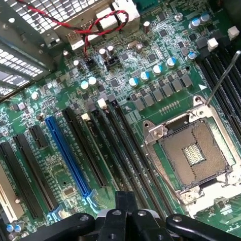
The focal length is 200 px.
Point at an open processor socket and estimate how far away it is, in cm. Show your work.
Location: (193, 154)
Opposite edges: (174, 118), (218, 201)
Apparent size = √((218 − 174)² + (201 − 118)²) = 94 px
Physical size ≈ 9.1 cm
Distance from the camera = focal length × physical size ÷ apparent size = 200 × 9.1 ÷ 94 = 19.4 cm
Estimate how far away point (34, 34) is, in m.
0.174
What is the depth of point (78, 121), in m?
0.214
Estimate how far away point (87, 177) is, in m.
0.215
